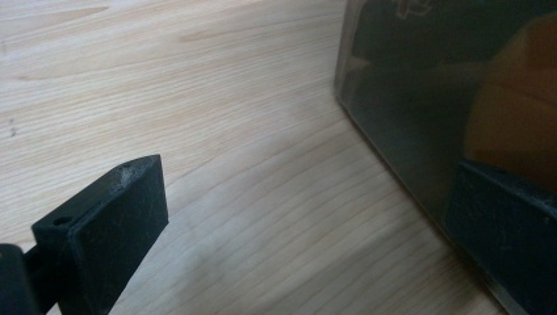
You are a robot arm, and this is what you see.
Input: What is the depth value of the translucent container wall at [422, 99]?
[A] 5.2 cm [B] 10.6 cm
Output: [B] 10.6 cm
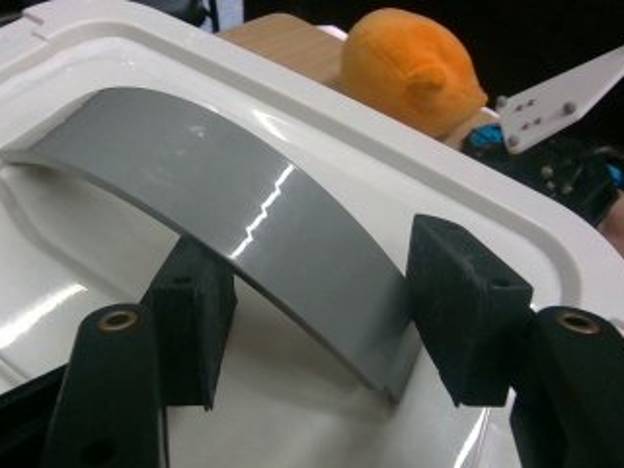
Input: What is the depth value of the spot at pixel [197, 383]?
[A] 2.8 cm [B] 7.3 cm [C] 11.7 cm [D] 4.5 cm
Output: [B] 7.3 cm
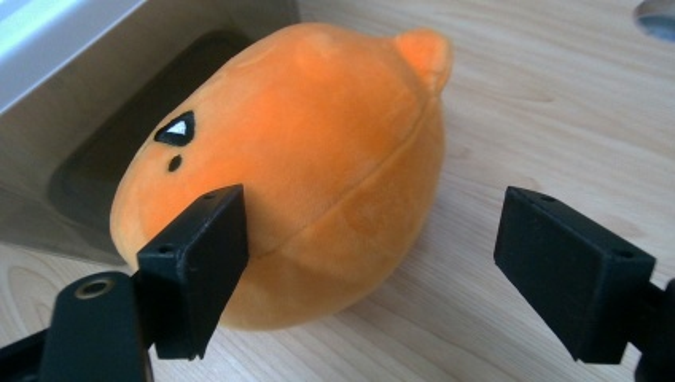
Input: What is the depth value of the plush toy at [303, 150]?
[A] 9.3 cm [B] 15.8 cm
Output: [A] 9.3 cm
